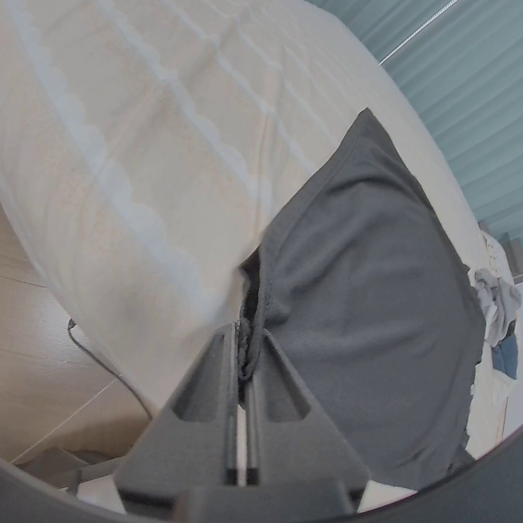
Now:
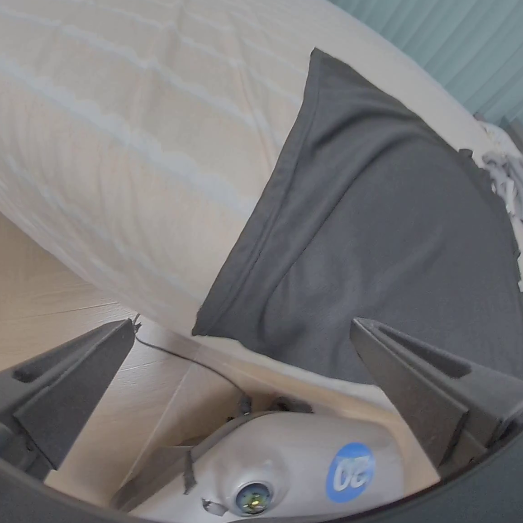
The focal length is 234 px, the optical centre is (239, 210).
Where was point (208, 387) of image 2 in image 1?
[124, 408]
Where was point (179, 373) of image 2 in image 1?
[100, 384]
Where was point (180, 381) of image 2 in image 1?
[97, 392]
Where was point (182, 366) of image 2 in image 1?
[105, 378]
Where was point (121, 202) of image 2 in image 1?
[63, 243]
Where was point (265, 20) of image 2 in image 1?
[317, 68]
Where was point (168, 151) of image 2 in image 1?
[138, 201]
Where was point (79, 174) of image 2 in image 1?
[31, 188]
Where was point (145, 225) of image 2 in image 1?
[82, 281]
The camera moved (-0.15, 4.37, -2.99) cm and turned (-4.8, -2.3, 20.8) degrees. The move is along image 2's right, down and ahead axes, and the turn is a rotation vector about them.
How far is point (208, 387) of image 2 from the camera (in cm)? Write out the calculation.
Same point in image 1: (124, 408)
Lens distortion: too large to triangulate
Depth by eye ≈ 42.4 cm
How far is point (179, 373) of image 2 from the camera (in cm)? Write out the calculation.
Same point in image 1: (100, 384)
Lens distortion: too large to triangulate
Depth by eye ≈ 42.3 cm
